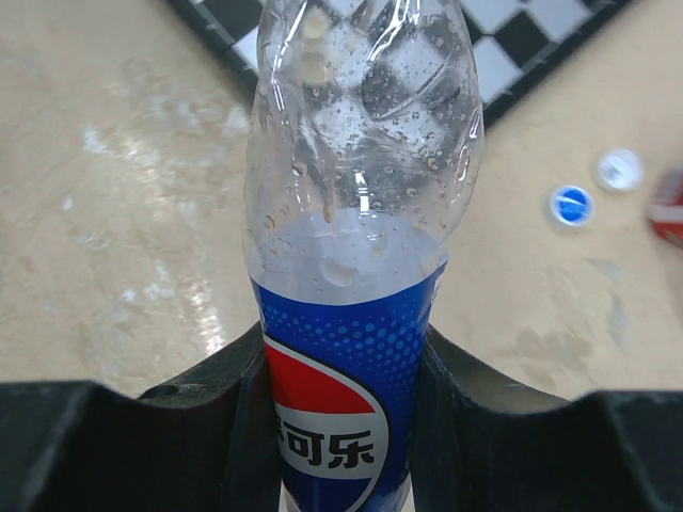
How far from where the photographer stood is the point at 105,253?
287mm

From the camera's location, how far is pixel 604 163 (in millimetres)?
313

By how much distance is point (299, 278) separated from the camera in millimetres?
82

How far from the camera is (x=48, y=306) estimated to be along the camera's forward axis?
0.927 feet

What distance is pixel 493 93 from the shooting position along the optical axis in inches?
11.53

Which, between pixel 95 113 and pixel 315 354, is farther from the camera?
pixel 95 113

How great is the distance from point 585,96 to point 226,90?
10.65 inches

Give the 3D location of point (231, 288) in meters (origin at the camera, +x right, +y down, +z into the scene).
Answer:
(-0.083, 0.018, 0.292)

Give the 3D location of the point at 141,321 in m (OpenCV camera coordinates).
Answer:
(-0.143, 0.041, 0.287)

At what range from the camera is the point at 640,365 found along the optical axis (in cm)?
31.2

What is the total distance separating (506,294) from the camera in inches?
12.08

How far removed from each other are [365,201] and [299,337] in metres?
0.031

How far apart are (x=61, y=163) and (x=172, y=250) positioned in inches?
3.84

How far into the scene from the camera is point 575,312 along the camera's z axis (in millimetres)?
310

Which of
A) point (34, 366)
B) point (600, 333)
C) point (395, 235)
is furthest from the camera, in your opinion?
point (600, 333)

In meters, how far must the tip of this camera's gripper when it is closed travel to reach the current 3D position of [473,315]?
0.181

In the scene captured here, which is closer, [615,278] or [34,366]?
[34,366]

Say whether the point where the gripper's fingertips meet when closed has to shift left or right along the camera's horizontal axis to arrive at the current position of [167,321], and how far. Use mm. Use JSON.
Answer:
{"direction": "left", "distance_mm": 125}

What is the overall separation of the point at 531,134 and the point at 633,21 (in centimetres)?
12.7

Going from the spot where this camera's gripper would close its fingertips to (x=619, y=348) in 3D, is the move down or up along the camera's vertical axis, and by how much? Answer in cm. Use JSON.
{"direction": "down", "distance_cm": 4.6}

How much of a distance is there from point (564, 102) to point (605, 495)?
1.148 feet

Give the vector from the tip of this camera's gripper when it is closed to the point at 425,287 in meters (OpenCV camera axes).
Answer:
(0.018, -0.012, -0.056)

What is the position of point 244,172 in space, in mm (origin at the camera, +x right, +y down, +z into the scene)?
(-74, -64, 297)

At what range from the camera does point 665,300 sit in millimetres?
317

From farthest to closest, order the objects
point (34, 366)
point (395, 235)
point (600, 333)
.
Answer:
point (600, 333)
point (34, 366)
point (395, 235)

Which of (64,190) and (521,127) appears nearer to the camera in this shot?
(64,190)
